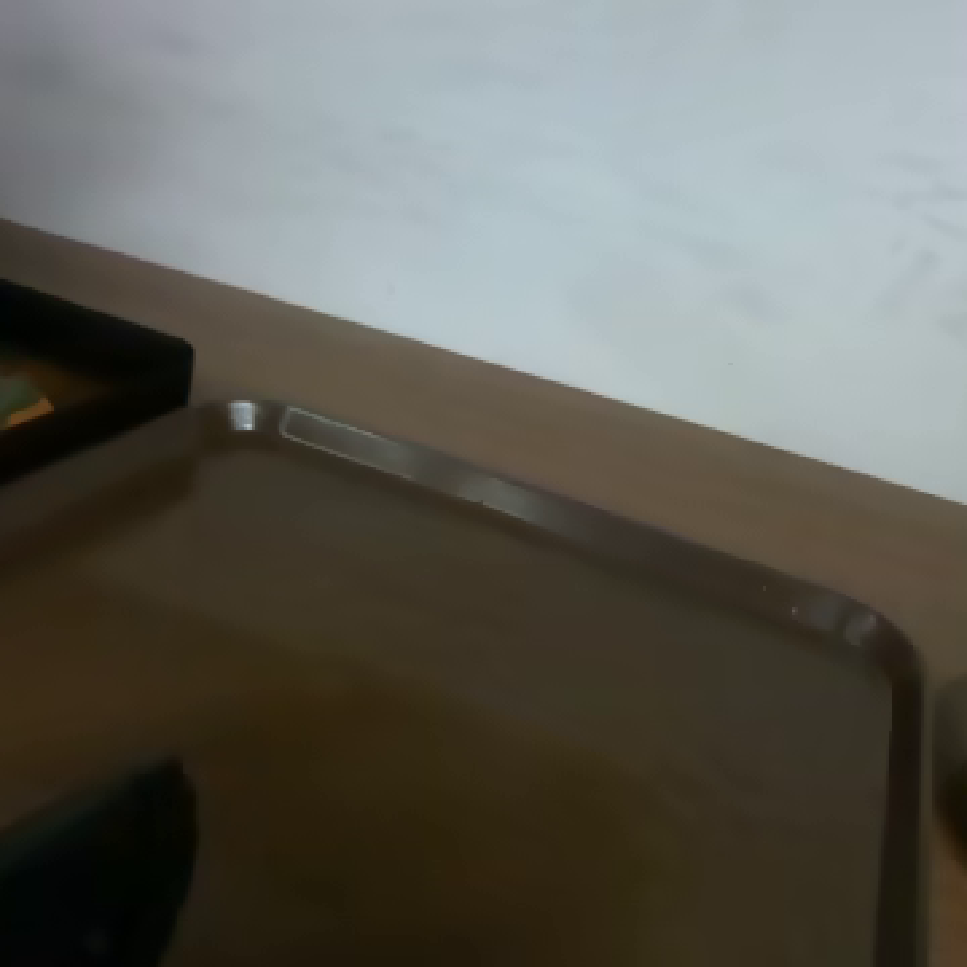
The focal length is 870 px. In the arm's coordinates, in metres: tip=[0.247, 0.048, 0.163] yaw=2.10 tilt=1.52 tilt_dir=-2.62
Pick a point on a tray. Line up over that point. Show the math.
Tray: pixel (425, 702)
Where the gripper would land: below the image
Offset right in the image ≈ -0.040 m
Offset up in the image ≈ 0.197 m
Image right, in the arm's axes = (cos(yaw), sin(yaw)) = (cos(2.10), sin(2.10)) = (-0.505, 0.863)
Image up, in the arm's axes = (-sin(yaw), cos(yaw)) = (-0.863, -0.505)
Move = offset right × image right + offset up × image up = -0.040 × (-0.505, 0.863) + 0.197 × (-0.863, -0.505) = (-0.150, -0.134) m
New position = tip + move = (0.247, 0.048) + (-0.150, -0.134) = (0.097, -0.086) m
Length of the move = √((-0.150)² + (-0.134)²) = 0.201 m
Lined up to begin with (within 0.02 m)? 0.201 ≥ 0.02, so no
